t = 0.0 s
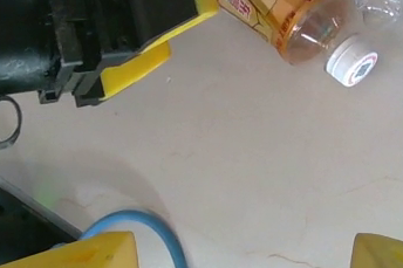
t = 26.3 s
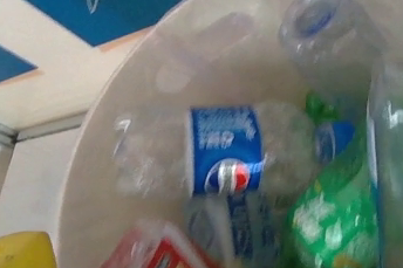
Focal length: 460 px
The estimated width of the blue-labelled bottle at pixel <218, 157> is 5.3 cm.
